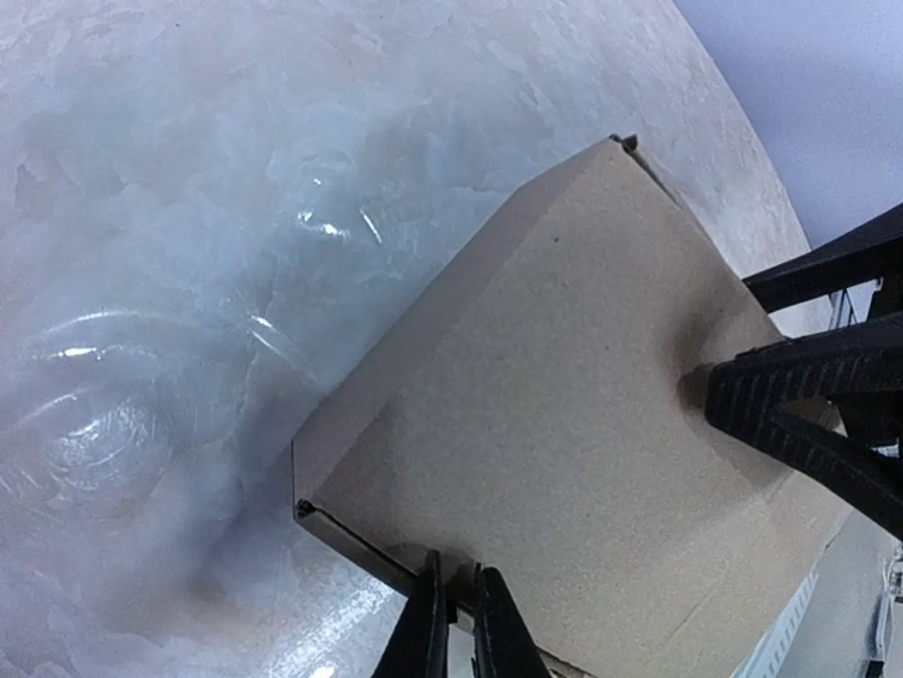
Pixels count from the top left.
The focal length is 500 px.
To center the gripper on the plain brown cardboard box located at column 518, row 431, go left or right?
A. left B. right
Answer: B.
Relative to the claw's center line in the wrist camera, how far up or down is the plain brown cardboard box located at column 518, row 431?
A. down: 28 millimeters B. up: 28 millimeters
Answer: B.
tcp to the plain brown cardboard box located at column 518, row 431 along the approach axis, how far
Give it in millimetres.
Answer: 17 millimeters.
